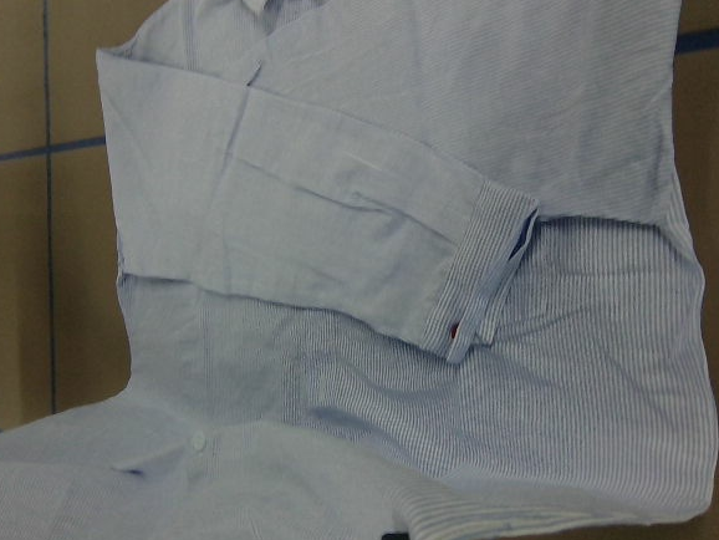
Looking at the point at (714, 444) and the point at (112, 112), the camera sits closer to the point at (714, 444).
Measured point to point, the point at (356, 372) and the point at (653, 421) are 0.196 m apart.
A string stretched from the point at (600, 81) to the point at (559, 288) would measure 0.118 m.
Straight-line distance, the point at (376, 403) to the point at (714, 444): 0.207 m.
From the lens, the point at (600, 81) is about 0.315 m away.
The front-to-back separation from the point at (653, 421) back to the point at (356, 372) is 0.112 m.
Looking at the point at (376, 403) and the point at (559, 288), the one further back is the point at (376, 403).
